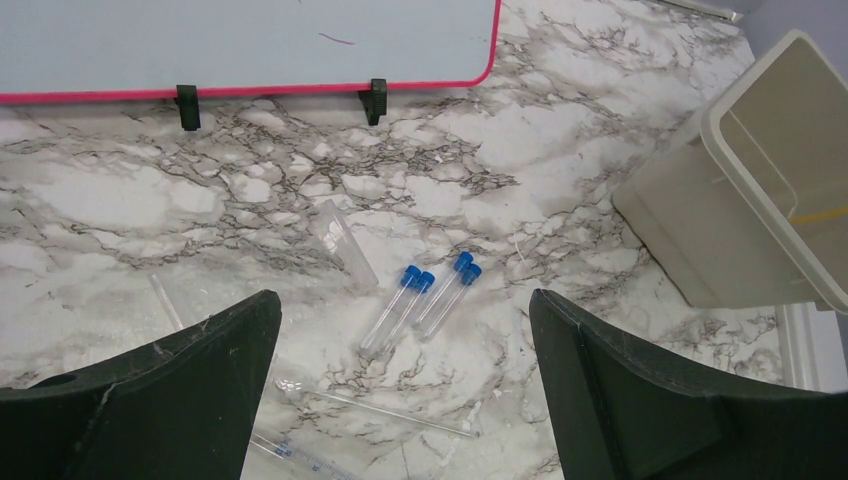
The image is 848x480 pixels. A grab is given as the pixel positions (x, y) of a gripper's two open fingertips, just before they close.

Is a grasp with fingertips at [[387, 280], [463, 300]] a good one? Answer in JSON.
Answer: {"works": false, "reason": "slips"}

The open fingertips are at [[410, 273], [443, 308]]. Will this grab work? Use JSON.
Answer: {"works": false, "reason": "too_narrow"}

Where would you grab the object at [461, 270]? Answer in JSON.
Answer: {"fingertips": [[392, 283], [484, 277]]}

